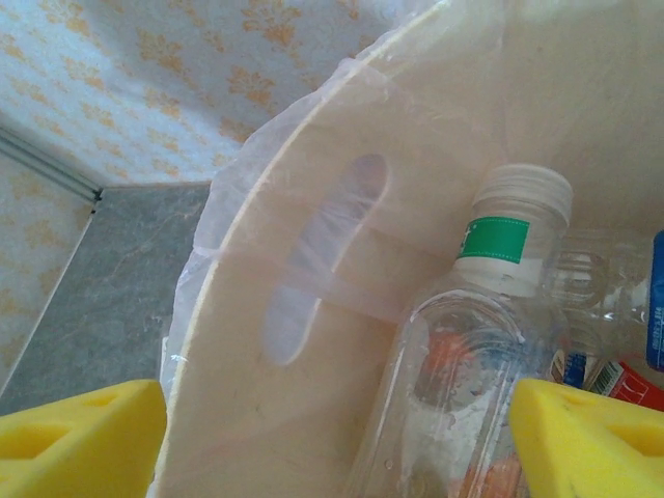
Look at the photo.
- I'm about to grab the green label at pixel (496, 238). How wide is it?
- Approximately 2.3 cm.
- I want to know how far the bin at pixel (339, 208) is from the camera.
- Approximately 14.6 cm.
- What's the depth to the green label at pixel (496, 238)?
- Approximately 16.2 cm.
